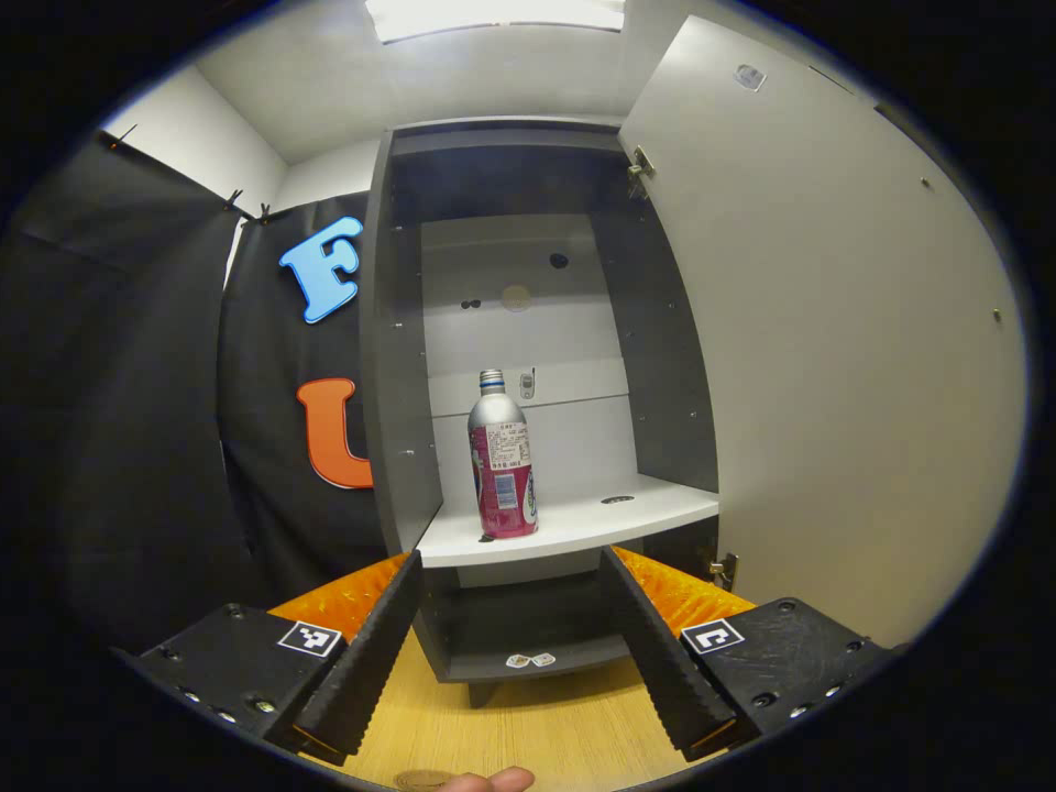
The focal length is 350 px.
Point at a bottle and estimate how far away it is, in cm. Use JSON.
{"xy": [502, 462], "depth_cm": 33.4}
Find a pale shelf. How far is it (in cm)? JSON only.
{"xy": [576, 523], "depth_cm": 35.7}
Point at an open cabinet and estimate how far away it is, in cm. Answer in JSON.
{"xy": [400, 440], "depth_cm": 34.6}
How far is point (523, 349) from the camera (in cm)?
58.1
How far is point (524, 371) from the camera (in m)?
0.575
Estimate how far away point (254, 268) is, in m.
0.756
